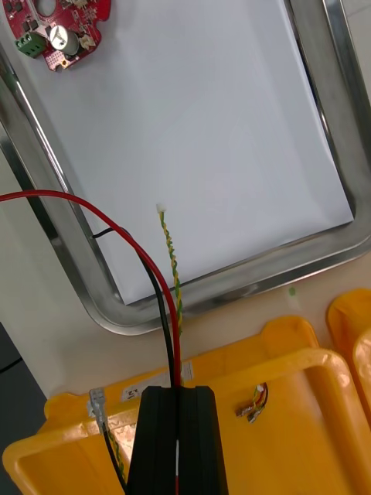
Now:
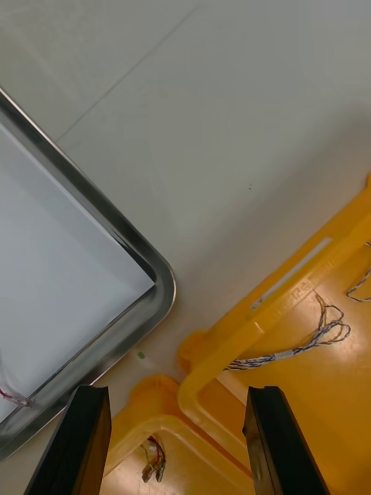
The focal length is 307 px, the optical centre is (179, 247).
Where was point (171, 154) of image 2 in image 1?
out of view
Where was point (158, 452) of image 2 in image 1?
[262, 395]
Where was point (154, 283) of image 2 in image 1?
[352, 218]
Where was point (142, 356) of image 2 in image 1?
[293, 293]
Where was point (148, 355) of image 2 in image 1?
[299, 294]
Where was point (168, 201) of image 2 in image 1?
out of view
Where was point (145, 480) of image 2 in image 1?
[238, 416]
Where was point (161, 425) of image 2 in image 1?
[327, 361]
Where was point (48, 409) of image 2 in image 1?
[197, 305]
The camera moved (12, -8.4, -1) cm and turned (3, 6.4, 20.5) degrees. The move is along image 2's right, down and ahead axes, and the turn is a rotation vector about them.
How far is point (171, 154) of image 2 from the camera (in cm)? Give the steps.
Match in image 1: out of view, so can't triangulate
Estimated depth ≈ 26.3 cm
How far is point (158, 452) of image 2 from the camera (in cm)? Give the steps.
Match in image 1: (262, 395)
Lens distortion: small
Corrected for the turn = (262, 395) rotated by (-3, -6.4, -20.5) degrees = (277, 377)
Parallax in x = 277 - 158 = 119 px
Pixels from centre = 277 - 179 = 98 px
Depth = (focal length · move right - pixels from centre · move ahead) / parallax = (307 · 12 - 98 · (-1)) / 119 = (3684 - (-98)) / 119 = 3782 / 119 = 31.8 cm
